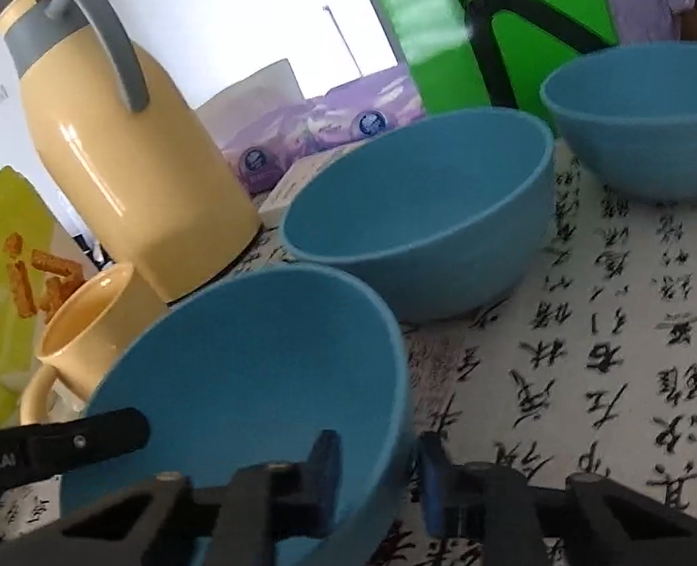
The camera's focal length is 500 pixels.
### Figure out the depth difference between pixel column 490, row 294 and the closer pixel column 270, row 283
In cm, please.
My estimate is 3.6 cm.

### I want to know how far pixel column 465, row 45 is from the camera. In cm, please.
Estimated at 35.5 cm.

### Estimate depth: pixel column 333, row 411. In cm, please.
Around 19.1 cm.

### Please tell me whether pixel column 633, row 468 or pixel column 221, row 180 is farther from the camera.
I think pixel column 221, row 180.

